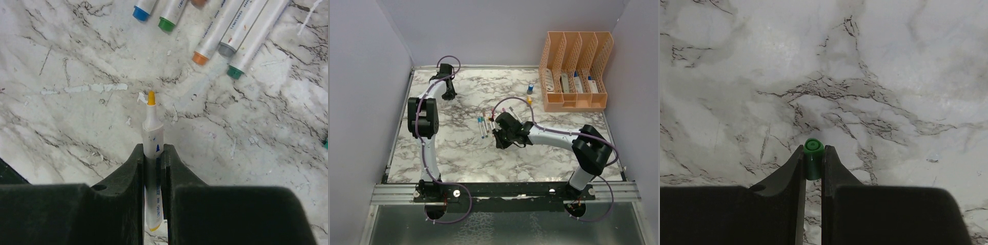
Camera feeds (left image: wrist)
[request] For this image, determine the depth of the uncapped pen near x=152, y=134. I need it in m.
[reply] ~0.123 meters
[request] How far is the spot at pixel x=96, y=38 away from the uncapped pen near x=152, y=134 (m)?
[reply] ~0.103 meters
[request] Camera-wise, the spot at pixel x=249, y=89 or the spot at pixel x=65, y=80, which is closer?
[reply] the spot at pixel x=249, y=89
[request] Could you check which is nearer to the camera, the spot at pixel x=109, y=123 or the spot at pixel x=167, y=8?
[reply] the spot at pixel x=167, y=8
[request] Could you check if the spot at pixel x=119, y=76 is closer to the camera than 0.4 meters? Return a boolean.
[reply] true
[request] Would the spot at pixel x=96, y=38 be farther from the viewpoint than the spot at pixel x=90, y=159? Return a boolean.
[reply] false
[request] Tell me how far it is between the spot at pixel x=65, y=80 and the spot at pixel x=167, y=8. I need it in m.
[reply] ~0.112 meters
